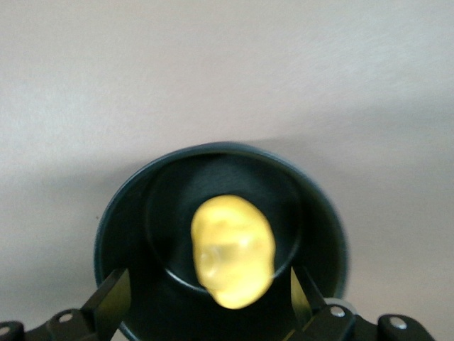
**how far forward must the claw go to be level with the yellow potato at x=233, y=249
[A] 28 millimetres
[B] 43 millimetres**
[B]

